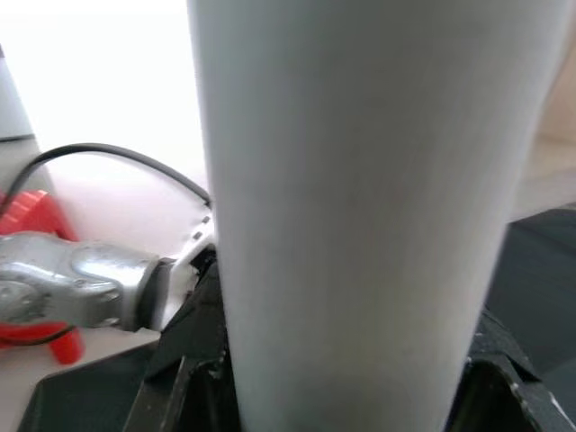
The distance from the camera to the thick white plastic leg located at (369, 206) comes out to 2 inches.
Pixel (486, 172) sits 2 inches from the camera.
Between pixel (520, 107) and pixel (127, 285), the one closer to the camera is pixel (520, 107).
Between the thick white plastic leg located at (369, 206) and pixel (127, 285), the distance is 9 inches.
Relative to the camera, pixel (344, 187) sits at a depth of 2 inches.
